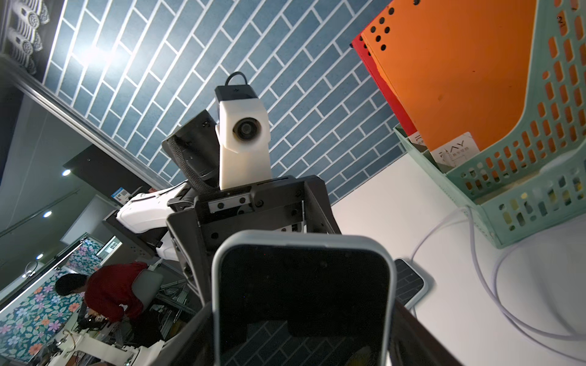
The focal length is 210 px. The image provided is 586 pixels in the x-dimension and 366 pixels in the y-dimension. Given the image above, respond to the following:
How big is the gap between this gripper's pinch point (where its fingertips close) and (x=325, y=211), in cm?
9.2

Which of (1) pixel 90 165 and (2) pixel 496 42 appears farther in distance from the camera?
(1) pixel 90 165

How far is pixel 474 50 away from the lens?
27.8 cm

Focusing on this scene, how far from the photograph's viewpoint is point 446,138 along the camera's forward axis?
0.34 m

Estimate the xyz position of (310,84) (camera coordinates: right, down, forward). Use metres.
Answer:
(0.041, -0.259, 0.546)

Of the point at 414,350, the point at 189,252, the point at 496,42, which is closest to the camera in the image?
the point at 414,350

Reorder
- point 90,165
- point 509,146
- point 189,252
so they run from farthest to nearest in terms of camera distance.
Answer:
1. point 90,165
2. point 509,146
3. point 189,252

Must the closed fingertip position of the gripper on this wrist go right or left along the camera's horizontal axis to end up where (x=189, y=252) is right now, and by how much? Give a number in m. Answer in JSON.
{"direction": "left", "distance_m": 0.068}

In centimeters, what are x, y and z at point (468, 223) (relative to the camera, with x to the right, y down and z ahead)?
(28.8, 5.3, 34.1)

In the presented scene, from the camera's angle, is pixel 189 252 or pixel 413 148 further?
pixel 413 148

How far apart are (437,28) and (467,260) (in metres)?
0.32

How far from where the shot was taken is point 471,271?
0.30 m

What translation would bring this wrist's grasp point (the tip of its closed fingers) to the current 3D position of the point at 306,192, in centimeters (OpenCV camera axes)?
(1.0, -4.8, 9.3)

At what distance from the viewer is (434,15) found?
0.28 meters

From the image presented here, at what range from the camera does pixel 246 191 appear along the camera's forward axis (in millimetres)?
174

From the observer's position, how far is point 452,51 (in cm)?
28.8

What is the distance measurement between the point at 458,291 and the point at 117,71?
87.8cm

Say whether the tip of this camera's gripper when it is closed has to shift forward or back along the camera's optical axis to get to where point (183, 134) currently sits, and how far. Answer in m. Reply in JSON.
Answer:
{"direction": "forward", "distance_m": 0.125}

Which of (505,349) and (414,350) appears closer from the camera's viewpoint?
(414,350)

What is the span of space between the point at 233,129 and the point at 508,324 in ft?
1.19

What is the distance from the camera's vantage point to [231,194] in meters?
0.17

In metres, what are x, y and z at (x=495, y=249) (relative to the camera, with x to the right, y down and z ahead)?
(0.288, 0.080, 0.296)

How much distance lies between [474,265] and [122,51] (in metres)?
0.87

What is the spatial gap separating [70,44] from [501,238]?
0.99 m

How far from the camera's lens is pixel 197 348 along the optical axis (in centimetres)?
7.2

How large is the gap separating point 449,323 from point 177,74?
0.75m

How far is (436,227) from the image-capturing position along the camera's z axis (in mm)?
373
